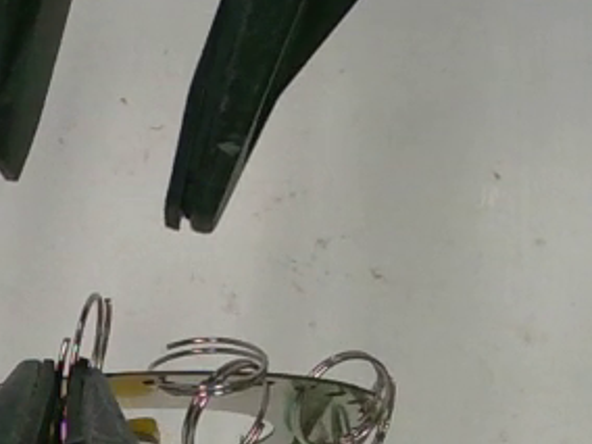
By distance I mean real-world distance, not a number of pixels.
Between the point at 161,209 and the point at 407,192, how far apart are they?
0.139 meters

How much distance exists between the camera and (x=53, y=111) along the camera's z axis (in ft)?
1.799

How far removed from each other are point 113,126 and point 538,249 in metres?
0.250

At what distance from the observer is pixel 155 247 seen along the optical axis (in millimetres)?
515

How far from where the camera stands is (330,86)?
0.562 m

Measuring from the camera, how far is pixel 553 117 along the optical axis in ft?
1.832

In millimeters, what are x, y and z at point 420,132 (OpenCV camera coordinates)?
(67, -51, 552)

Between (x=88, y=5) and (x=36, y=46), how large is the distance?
1.516ft

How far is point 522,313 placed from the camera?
50.9cm

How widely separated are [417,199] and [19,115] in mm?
407

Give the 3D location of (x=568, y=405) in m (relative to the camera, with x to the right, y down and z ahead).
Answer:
(0.133, 0.094, 0.490)

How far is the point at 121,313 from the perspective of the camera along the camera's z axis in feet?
1.631

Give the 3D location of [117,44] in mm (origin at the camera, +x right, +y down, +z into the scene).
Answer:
(-114, -112, 570)

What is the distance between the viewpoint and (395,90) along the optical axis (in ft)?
1.847

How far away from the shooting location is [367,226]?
20.69 inches

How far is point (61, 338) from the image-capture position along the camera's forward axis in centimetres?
48.9

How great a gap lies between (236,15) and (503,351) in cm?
40.1

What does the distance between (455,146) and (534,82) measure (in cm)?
6.2
